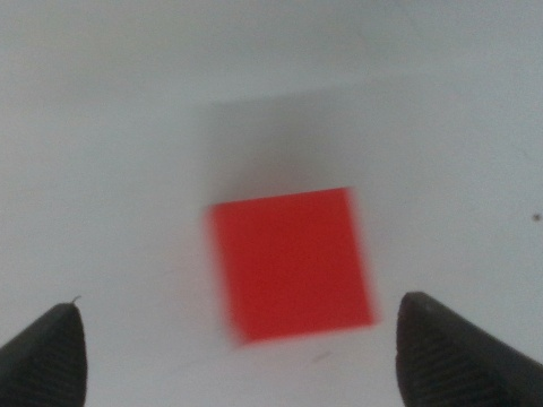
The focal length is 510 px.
Determine whether the red cube near (291, 262) is narrower than 13 cm. Reply YES or NO.
YES
how far away is the worktop near (35, 170) from the camera in this shot
Measure in cm. Digits only.
22.3
